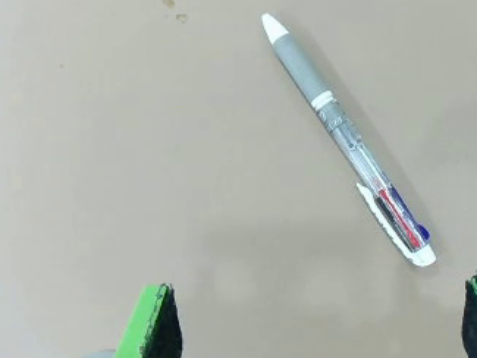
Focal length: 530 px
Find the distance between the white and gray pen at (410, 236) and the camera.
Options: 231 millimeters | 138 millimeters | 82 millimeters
231 millimeters
